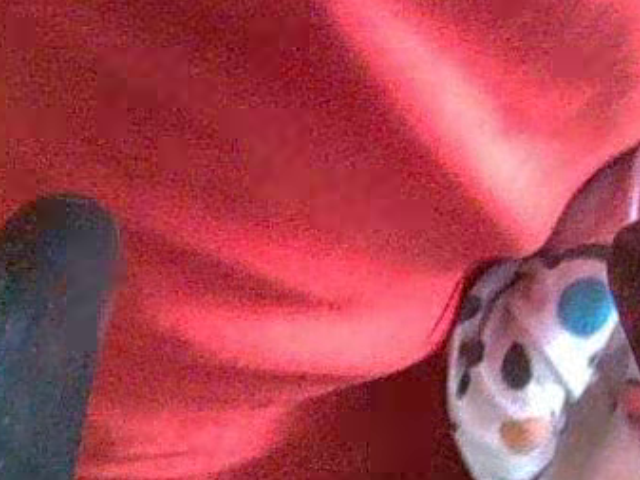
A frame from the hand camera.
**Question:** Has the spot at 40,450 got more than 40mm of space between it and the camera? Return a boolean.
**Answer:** true

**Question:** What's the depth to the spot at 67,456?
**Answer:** 83mm

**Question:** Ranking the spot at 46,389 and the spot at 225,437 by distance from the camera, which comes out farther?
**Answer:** the spot at 225,437

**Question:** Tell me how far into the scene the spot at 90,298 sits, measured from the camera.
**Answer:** 88mm

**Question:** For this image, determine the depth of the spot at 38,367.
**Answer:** 72mm

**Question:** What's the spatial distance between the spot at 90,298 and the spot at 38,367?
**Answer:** 17mm

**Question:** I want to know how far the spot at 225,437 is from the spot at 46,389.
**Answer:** 282mm

